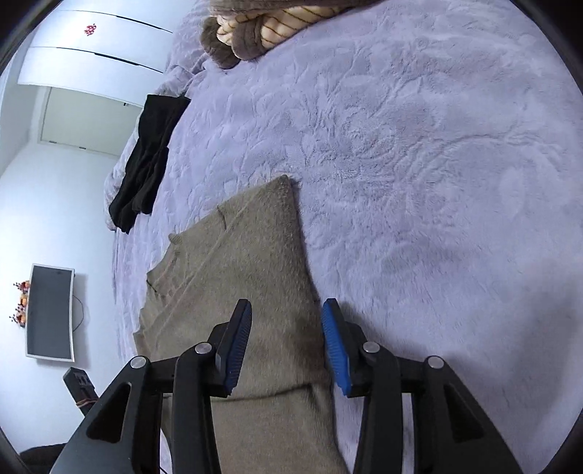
Is point <197, 97> nearer than 8 inches to the camera or not? Return a boolean.
=> false
point <241, 82> or point <255, 162> nearer to camera
Tell me briefly.
=> Closer: point <255, 162>
Is point <215, 300> further back in the scene than point <274, 269>? Return a boolean.
=> true
I need to know if point <326, 148> is closer than 2 inches to the camera. Return a boolean.
=> false
In this picture, how far from the camera is point <255, 337> (inches)? Roughly is fine. Tell me briefly.
=> Close to 6 inches.
What is the Euclidean distance between point <255, 162> and point <215, 300> (inches)? Roughly is fine. Answer in a sentence.
=> I get 5 inches.
